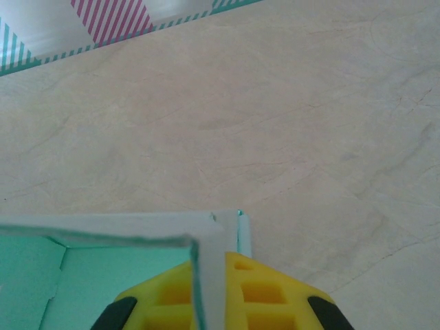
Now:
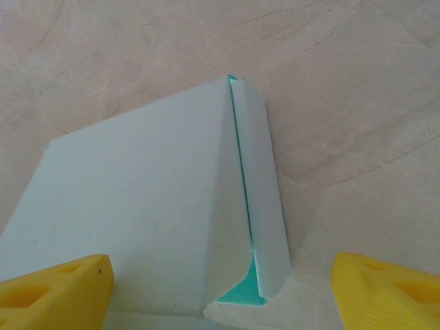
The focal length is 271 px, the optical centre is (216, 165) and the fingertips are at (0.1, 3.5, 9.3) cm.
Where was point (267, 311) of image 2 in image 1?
out of view
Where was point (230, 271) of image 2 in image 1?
out of view
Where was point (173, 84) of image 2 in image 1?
[167, 205]
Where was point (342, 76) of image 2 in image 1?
[309, 212]
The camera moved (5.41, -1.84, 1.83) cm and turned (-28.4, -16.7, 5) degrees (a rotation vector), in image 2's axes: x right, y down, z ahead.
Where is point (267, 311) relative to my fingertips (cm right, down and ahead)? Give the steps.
Match in image 1: out of view, so can't triangulate
Depth by eye ≈ 15.8 cm
Right of the camera = (x - centre x) * depth / focal length = (267 - 216) * 15.8 / 271 = 3.0 cm
Down from the camera = (y - centre y) * depth / focal length = (311 - 165) * 15.8 / 271 = 8.5 cm
From the fingertips = (right, down, depth) - fingertips = (3.0, 8.5, 15.8) - (0.1, 3.5, 9.3) = (2.9, 5.0, 6.5) cm
Between the fingers? no
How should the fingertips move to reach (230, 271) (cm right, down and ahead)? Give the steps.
Match in image 1: out of view, so can't triangulate
Depth by eye ≈ 9.8 cm
Right of the camera = (x - centre x) * depth / focal length = (230 - 216) * 9.8 / 271 = 0.5 cm
Down from the camera = (y - centre y) * depth / focal length = (271 - 165) * 9.8 / 271 = 3.8 cm
From the fingertips = (right, down, depth) - fingertips = (0.5, 3.8, 9.8) - (0.1, 3.5, 9.3) = (0.4, 0.3, 0.5) cm
Between the fingers? yes
